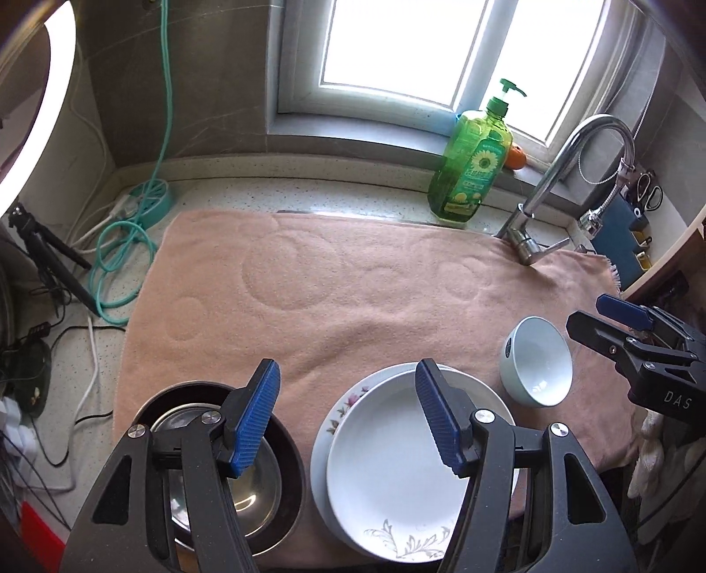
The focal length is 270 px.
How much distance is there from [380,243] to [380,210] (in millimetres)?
121

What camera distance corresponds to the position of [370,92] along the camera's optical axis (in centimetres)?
43.9

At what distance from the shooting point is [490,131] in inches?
12.30

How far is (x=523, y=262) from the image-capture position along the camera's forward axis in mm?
384

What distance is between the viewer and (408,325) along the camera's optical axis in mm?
300

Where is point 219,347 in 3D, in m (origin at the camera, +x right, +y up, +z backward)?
(-0.134, -0.057, -0.257)

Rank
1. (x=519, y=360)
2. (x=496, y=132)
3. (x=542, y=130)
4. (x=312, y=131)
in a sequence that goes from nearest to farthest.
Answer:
1. (x=519, y=360)
2. (x=496, y=132)
3. (x=312, y=131)
4. (x=542, y=130)

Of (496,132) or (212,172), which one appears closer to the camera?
(496,132)

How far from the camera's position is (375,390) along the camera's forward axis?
21.1cm

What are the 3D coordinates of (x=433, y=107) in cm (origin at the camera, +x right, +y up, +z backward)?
(18.3, 39.6, -46.1)

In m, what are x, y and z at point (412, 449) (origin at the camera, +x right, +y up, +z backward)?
(0.062, -0.152, -0.225)

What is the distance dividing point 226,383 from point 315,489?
0.133m

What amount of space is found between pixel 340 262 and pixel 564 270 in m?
0.447

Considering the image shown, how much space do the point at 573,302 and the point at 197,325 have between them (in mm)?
594

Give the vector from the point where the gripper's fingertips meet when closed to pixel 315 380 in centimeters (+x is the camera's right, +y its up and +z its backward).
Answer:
(-3.2, -5.2, -12.7)

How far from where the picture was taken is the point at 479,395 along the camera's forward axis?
22.0 centimetres

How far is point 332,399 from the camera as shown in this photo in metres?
0.251

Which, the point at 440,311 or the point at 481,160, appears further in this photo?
the point at 481,160

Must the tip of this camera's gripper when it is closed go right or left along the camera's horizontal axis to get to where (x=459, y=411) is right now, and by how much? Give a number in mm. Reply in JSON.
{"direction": "right", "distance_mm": 37}

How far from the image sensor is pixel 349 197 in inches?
18.18

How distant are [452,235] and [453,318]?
0.507 ft

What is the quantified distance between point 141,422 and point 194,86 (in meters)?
0.470

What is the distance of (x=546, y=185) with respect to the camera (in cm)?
31.3

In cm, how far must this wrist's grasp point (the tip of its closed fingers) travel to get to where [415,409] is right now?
15.2

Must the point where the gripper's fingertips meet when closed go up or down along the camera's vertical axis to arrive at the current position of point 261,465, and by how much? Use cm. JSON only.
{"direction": "down", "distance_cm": 8.9}

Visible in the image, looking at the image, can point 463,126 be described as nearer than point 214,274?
No

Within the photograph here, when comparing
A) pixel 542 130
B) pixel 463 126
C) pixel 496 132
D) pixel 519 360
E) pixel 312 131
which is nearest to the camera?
pixel 519 360
